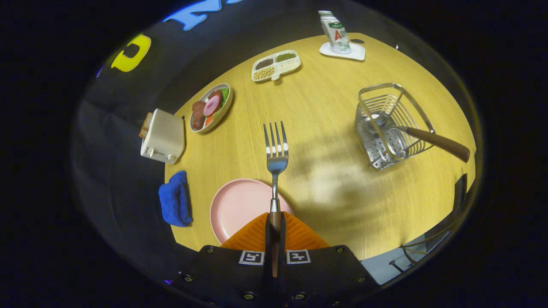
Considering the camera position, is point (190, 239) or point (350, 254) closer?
point (350, 254)

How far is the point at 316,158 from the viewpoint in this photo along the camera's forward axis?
0.758ft

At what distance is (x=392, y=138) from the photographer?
0.168m

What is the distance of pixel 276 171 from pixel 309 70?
324 mm

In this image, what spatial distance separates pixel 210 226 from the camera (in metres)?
0.296

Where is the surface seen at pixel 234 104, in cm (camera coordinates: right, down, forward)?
(-12.3, -18.2, 36.3)

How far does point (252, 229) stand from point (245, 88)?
0.416m

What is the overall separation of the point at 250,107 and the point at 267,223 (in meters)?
0.314

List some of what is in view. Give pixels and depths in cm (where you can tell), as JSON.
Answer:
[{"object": "fork", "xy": [276, 149], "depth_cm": 14.9}, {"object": "wire cutlery holder", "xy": [392, 126]}, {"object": "table", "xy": [325, 106], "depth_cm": 24.6}, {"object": "spoon", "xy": [428, 138]}, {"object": "blue cloth", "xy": [175, 199], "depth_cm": 29.9}, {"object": "plate", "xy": [239, 206], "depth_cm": 25.7}]

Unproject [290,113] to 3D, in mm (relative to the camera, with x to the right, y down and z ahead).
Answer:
(28, -109, 275)

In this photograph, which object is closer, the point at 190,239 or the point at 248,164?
the point at 248,164

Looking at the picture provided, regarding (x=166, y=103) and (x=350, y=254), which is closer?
(x=350, y=254)

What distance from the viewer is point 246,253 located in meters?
0.065

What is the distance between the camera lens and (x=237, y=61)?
441 mm

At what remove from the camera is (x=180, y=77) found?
0.420 metres

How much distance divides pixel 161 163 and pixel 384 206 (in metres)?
0.868

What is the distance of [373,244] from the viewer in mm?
148

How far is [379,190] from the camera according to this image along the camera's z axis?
0.567 feet
